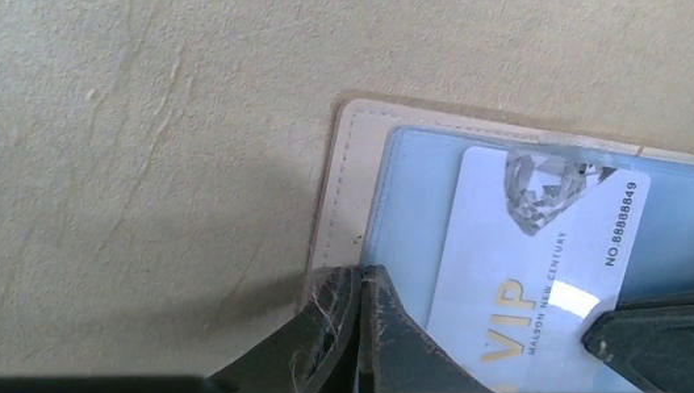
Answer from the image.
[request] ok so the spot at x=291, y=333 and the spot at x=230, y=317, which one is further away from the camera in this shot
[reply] The spot at x=230, y=317
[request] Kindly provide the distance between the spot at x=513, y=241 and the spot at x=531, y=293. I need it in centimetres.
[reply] 1.8 centimetres
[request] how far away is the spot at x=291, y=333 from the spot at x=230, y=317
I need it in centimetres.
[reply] 5.5 centimetres
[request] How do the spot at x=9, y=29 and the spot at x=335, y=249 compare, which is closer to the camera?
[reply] The spot at x=9, y=29
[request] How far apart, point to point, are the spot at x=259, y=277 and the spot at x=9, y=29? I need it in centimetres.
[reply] 7.6 centimetres
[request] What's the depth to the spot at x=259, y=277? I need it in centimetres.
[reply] 14.6 centimetres
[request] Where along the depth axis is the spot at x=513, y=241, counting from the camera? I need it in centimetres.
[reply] 15.5 centimetres
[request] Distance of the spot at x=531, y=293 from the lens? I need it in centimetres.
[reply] 15.9 centimetres
